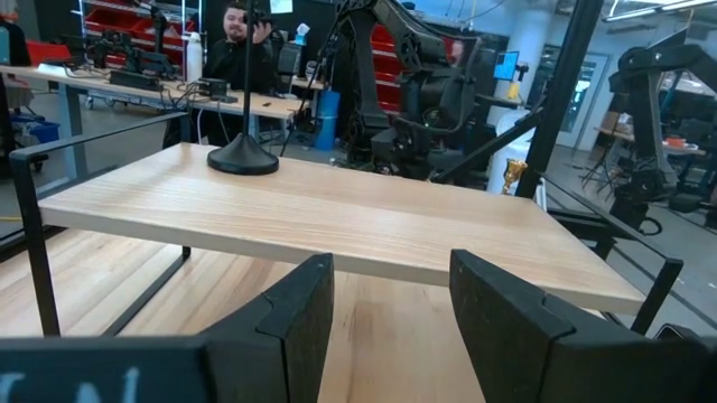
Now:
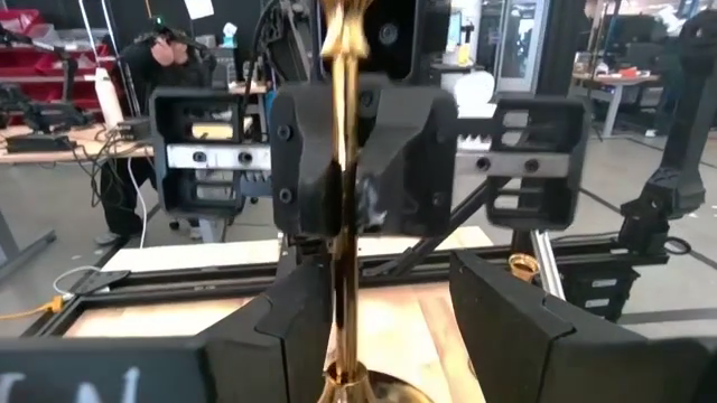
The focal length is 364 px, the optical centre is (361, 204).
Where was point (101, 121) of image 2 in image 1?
[183, 77]
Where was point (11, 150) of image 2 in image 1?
[112, 82]
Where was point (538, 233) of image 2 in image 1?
[538, 183]
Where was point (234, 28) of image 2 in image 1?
[307, 28]
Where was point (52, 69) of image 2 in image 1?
[144, 34]
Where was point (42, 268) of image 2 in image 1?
hidden
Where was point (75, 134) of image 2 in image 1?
[162, 82]
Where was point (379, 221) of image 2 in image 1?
moved
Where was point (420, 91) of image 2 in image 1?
moved
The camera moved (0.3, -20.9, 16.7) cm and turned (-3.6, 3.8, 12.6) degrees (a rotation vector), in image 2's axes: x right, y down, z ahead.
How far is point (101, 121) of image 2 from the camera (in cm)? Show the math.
Same point in image 1: (183, 77)
Lens distortion: small
Corrected for the turn = (183, 77) rotated by (3.6, -3.8, -12.6) degrees = (120, 93)
Shift in y = 93 - 121 = -28 px
Pixels from centre = 93 - 204 = -111 px
Depth = (focal length * move down - pixels from centre * move ahead) / shift = (364 * (-20.9) - (-111) * 16.7) / (-28) = (-7607.6 - (-1853.7)) / (-28) = -5753.9 / (-28) = 205.5 cm
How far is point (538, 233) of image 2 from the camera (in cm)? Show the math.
Same point in image 1: (538, 183)
Lens distortion: small
Corrected for the turn = (538, 183) rotated by (3.6, -3.8, -12.6) degrees = (500, 126)
Shift in y = 126 - 233 = -107 px
Pixels from centre = 126 - 204 = -78 px
Depth = (focal length * move down - pixels from centre * move ahead) / shift = (364 * (-20.9) - (-78) * 16.7) / (-107) = (-7607.6 - (-1302.6)) / (-107) = -6305 / (-107) = 58.9 cm
